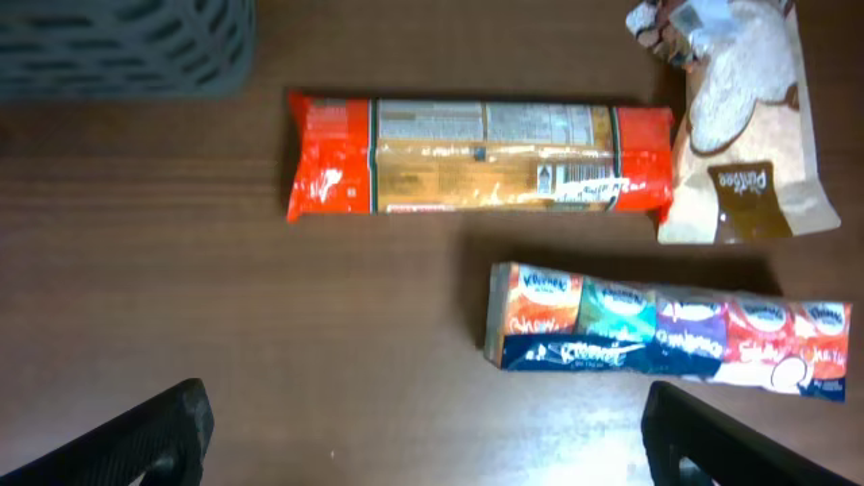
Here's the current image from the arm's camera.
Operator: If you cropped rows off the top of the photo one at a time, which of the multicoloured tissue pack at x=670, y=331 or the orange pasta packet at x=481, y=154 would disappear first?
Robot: The orange pasta packet
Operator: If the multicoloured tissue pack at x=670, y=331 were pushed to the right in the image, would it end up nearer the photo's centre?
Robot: No
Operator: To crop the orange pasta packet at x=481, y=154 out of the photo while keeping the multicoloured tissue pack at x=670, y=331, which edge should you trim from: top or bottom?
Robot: Top
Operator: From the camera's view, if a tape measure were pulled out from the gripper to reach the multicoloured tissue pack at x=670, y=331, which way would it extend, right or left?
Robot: Right
